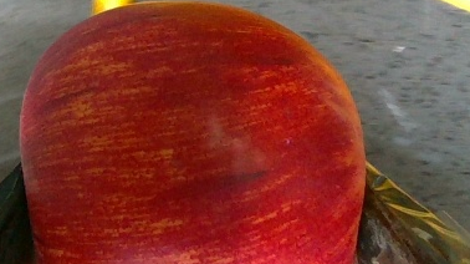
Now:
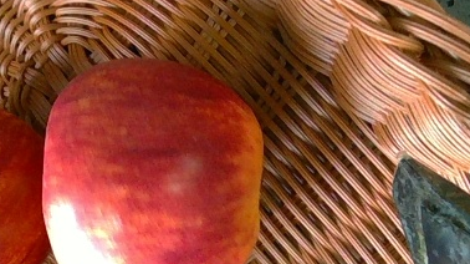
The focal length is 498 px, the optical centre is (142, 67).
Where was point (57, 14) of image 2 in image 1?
hidden
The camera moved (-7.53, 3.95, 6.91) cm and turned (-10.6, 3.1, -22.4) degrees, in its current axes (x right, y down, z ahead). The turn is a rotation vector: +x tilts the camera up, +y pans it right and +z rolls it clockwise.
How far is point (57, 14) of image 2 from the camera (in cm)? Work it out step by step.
In image 1: hidden, so can't triangulate
Estimated depth ≈ 22.3 cm
